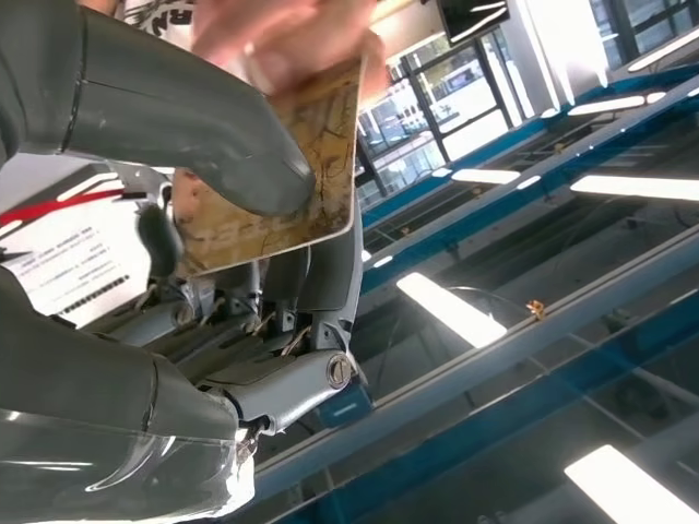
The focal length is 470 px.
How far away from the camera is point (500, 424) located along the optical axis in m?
2.279

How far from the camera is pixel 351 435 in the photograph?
7.867 feet

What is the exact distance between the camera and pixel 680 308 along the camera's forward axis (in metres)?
2.162

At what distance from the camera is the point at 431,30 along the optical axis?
2923mm

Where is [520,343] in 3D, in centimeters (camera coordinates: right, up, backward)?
(84.4, -40.7, -242.7)

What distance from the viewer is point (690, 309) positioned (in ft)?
7.098

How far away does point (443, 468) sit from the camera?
2.319 m

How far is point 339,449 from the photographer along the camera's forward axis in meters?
2.398

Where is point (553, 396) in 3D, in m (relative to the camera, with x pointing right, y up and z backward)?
(0.934, -0.625, -2.256)

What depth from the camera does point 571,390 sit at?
7.387ft

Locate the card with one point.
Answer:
(331, 205)
